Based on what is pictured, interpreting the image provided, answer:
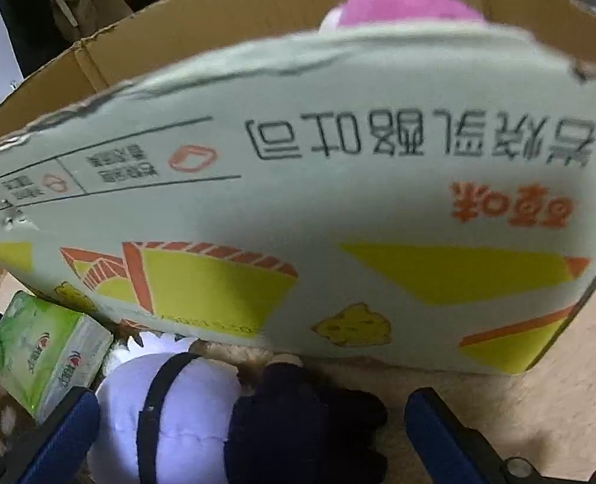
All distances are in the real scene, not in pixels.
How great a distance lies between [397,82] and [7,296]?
305mm

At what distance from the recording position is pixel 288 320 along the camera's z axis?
109mm

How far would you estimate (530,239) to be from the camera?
6.1 cm

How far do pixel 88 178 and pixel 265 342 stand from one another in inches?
3.27

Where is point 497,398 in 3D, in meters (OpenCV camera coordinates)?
(0.075, 0.054, 0.110)

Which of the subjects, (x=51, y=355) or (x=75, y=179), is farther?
(x=51, y=355)

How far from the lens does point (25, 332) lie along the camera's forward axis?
137 millimetres

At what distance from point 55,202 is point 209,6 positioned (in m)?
0.14

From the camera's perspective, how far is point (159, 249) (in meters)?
0.09

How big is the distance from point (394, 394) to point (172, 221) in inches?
3.76

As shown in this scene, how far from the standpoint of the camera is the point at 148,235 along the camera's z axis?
8.7 cm

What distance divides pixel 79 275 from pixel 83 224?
0.04 m

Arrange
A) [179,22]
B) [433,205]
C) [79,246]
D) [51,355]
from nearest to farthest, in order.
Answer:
1. [433,205]
2. [79,246]
3. [51,355]
4. [179,22]

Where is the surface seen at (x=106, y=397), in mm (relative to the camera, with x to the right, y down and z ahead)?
(-63, 51, 101)

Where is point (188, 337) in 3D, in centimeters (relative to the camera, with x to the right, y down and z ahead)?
(-4.5, 3.9, 14.3)

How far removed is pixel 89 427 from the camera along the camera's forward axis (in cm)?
8.7

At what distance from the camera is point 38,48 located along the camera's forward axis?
0.63 meters

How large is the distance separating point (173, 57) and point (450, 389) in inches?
8.69

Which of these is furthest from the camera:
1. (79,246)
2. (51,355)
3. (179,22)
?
(179,22)

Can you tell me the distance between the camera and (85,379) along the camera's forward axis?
0.447 ft

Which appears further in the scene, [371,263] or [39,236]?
[39,236]

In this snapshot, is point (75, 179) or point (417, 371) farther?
point (417, 371)

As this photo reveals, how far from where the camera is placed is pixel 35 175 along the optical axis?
0.242ft
